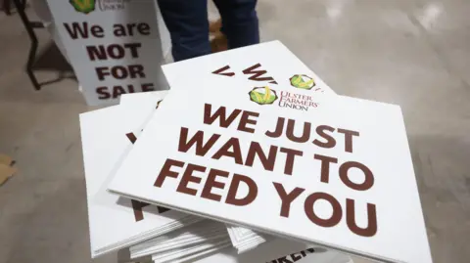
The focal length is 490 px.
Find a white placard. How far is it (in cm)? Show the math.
Pixel: (294, 165)
Edge pixels: (141, 139), (417, 197)
Size in the image = √((417 - 141)² + (197 - 139)²) = 282 px
Physical size ≈ 57.0 cm
Depth = focal length × physical size / size in the image = 490 × 57.0 / 282 = 99.0 cm
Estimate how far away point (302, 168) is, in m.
1.000
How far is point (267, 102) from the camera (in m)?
1.119
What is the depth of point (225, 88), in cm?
114.9
